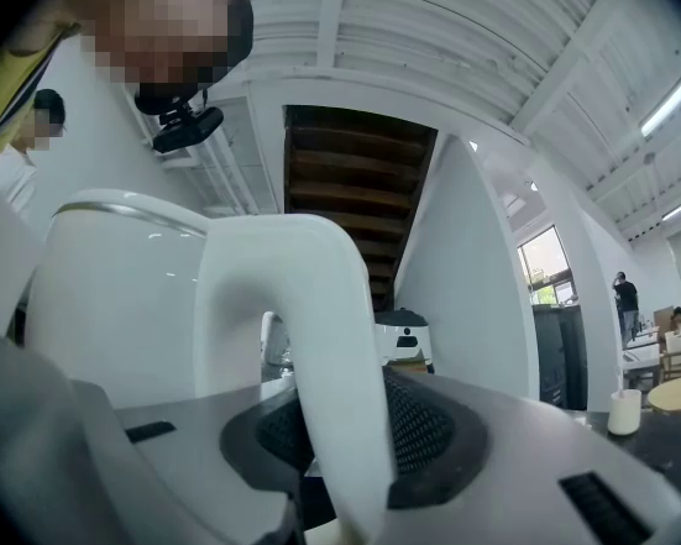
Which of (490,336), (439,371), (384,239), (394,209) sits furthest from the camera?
(384,239)

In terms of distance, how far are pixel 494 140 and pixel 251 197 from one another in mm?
2677

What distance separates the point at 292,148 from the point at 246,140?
1.978 feet

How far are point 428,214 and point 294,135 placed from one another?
4.753 ft

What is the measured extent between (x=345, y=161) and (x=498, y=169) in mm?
1510

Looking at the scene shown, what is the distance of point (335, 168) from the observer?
158.8 cm

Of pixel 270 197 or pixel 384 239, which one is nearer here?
pixel 384 239

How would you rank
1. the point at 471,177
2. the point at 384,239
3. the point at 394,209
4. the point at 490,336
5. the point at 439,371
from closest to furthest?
1. the point at 490,336
2. the point at 471,177
3. the point at 439,371
4. the point at 394,209
5. the point at 384,239

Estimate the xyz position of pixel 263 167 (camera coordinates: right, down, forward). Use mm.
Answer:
(-792, -1074, 1734)

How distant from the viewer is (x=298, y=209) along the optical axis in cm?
190.5

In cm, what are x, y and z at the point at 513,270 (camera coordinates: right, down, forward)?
(89.4, -2.5, 74.3)

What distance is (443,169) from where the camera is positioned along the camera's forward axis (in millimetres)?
1450

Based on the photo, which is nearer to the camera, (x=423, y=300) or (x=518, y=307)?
(x=518, y=307)

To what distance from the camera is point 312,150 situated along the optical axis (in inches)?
61.65

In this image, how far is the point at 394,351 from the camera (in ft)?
3.962

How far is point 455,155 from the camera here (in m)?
1.251

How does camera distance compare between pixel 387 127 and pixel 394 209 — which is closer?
pixel 387 127

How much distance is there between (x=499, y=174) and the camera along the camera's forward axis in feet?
4.594

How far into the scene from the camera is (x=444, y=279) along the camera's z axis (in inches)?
54.48

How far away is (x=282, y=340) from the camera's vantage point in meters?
1.281

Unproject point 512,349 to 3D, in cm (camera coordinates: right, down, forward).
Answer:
(86.2, 38.1, 67.6)

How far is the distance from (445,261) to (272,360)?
60.70 inches

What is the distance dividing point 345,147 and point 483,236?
1352 millimetres
